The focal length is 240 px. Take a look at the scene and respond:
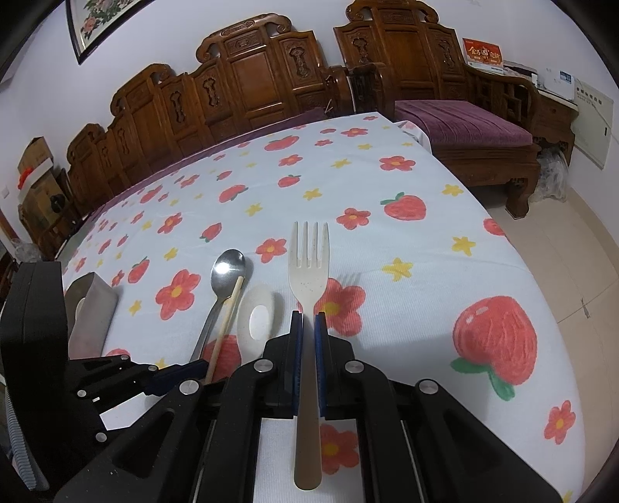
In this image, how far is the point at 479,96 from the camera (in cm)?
76.3

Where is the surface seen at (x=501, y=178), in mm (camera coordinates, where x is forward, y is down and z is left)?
(641, -313, -737)

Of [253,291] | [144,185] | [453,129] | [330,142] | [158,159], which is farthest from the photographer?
[158,159]

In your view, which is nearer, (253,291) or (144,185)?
(253,291)

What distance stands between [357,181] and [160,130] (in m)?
1.365

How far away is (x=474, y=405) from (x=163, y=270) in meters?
0.364

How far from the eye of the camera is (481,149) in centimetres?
57.6

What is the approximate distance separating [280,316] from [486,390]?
17.2 centimetres

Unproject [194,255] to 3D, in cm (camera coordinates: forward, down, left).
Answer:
(28.5, -0.8, 14.8)

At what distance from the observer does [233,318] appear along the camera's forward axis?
0.206 m

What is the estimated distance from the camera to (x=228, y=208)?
337 millimetres

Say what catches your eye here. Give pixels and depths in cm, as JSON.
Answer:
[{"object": "floral tablecloth", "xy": [426, 240], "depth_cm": 20.9}, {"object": "cream fork", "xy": [310, 267], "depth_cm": 14.5}]

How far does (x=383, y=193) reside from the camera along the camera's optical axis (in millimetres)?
272

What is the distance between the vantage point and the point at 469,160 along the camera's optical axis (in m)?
0.611

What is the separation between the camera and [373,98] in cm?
66.6

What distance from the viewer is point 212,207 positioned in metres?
0.355

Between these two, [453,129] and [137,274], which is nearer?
[137,274]

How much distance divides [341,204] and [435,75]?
1242 mm
